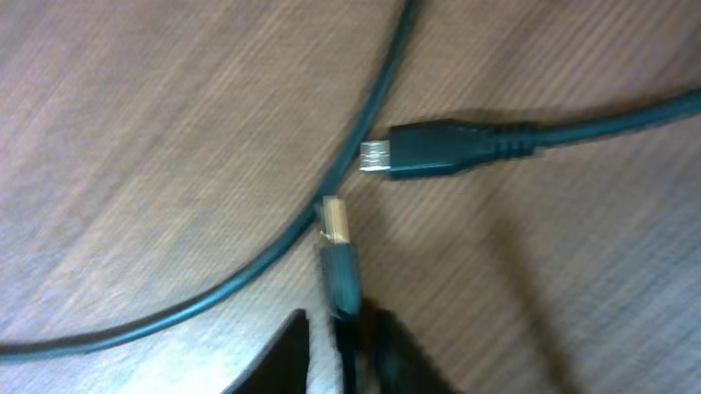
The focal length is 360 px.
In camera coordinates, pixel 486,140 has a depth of 9.2 cm.
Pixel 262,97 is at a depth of 12.6 cm.
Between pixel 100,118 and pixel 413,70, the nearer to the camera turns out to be pixel 413,70.
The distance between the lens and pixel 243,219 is 12.1 cm.
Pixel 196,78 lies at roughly 13.9 cm from the camera.
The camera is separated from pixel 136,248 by 13.5 cm.
